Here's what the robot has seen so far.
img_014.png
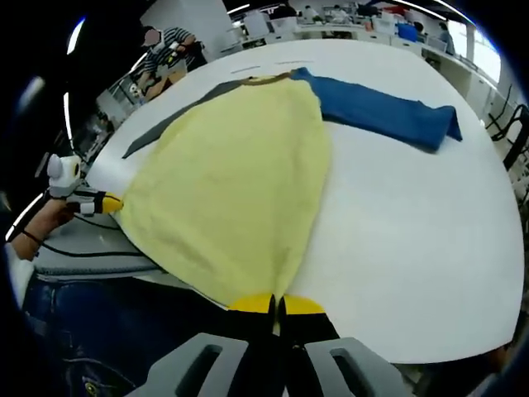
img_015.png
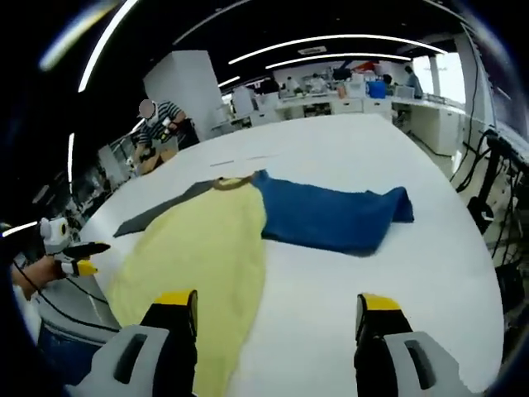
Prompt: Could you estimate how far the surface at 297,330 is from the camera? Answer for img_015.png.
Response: 5.7 inches

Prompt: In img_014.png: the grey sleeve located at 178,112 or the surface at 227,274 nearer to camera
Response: the surface at 227,274

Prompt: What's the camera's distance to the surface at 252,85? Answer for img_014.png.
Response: 12.1 inches

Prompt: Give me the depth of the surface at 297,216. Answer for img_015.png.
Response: 10.8 inches

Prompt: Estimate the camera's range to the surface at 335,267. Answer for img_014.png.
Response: 4.7 inches

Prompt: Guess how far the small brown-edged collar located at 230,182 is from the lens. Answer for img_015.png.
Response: 17.2 inches

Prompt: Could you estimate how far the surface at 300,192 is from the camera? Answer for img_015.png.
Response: 12.8 inches

